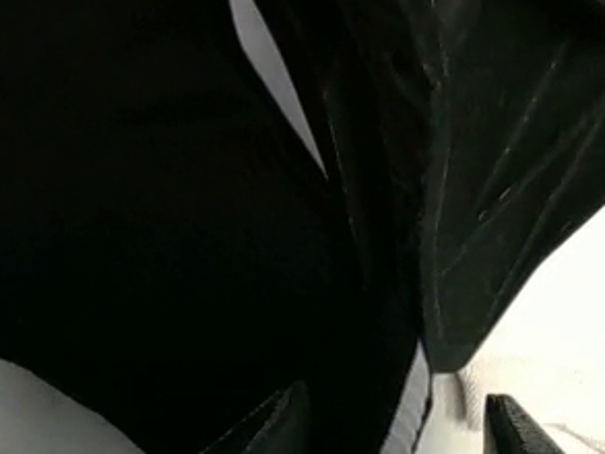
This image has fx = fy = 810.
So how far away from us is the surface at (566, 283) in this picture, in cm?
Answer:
I'd say 22.6 cm.
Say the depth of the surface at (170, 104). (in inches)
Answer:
It's 7.0 in away.
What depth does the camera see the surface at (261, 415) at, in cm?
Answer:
About 12.7 cm from the camera.
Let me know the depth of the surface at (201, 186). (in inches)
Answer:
6.9 in or so.
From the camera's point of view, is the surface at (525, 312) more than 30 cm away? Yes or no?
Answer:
No.
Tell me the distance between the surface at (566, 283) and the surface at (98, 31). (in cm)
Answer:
My estimate is 13.8 cm.
